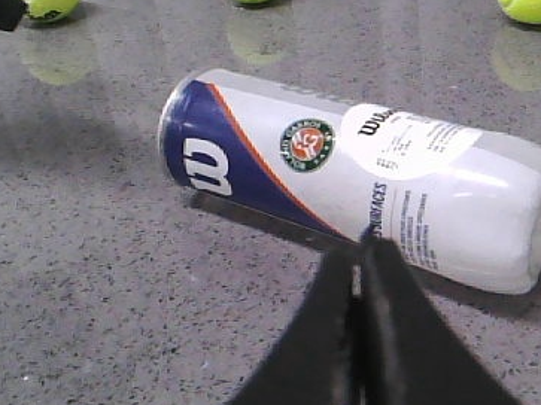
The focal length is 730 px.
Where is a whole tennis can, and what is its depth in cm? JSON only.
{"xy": [467, 197], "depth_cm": 33.3}
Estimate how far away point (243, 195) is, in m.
0.394
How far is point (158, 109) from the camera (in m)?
0.541
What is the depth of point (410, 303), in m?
0.092
